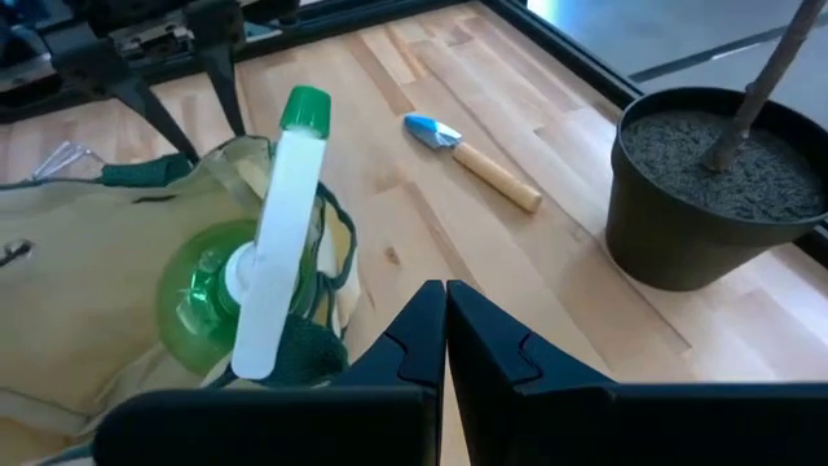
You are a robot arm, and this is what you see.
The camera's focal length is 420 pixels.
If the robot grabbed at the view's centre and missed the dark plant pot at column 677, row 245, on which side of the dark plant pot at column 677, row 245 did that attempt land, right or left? left
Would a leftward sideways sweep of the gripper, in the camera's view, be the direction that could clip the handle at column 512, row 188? no
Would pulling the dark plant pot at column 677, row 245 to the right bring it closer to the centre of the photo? no
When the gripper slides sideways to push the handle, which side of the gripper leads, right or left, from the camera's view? right
